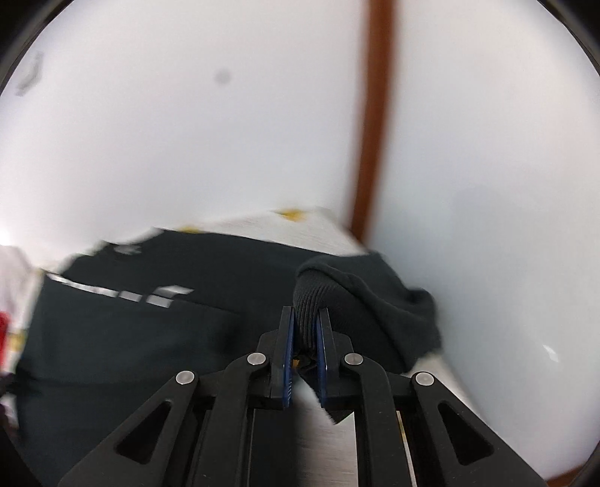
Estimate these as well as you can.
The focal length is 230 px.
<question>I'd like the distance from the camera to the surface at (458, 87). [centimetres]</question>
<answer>23.8 cm</answer>
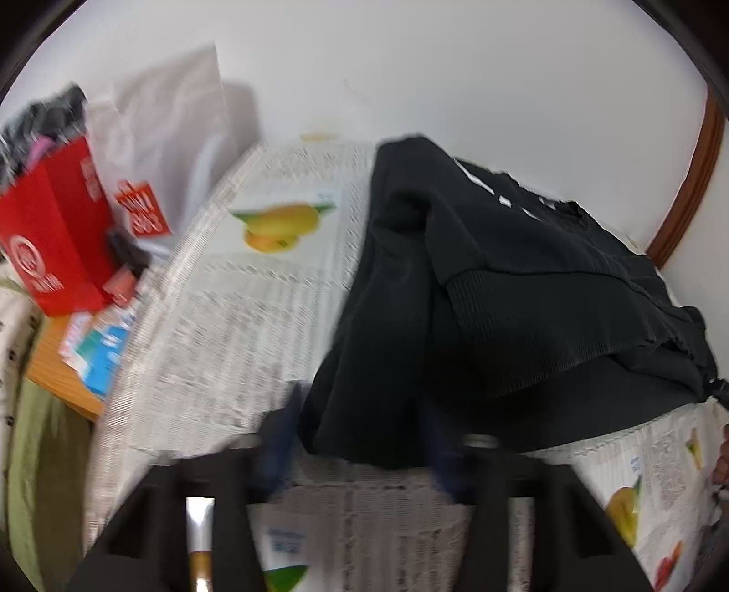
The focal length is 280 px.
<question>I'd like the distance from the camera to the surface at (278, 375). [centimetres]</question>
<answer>12.8 cm</answer>
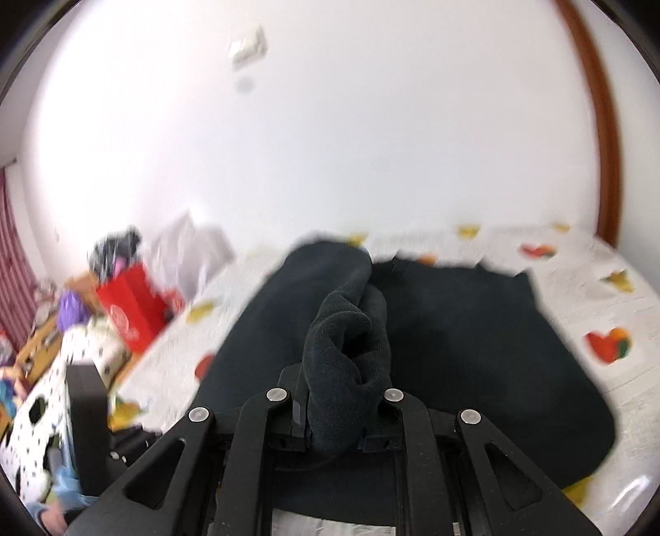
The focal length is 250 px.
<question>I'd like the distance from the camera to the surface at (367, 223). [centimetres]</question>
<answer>55.4 cm</answer>
